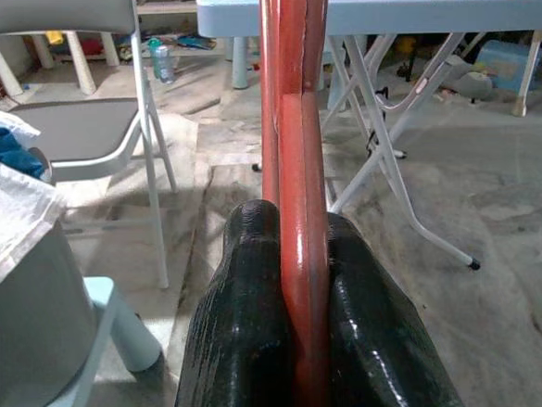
The surface at (x=138, y=256) appears at a camera distance of 44.1 in.
The real-world distance between the surface at (x=281, y=242) and the surface at (x=340, y=326) is approximately 0.7 in.
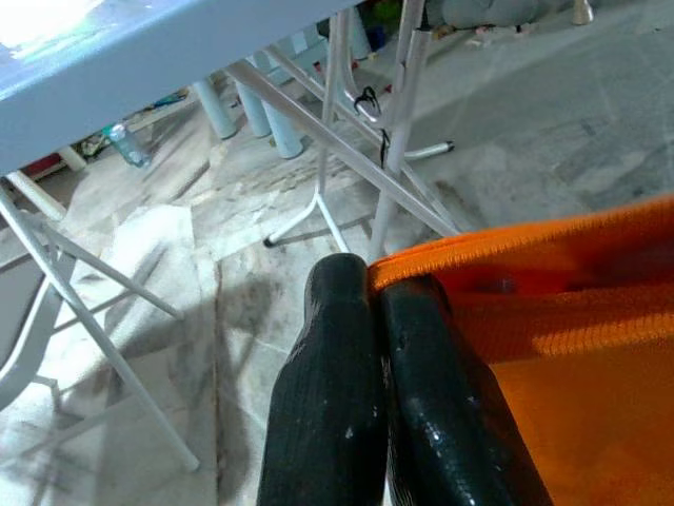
The surface at (x=606, y=233) appears at a camera distance of 2.9 in.
The real-world distance between the surface at (x=217, y=259) and the surface at (x=425, y=339) is approximately 49.8 in.
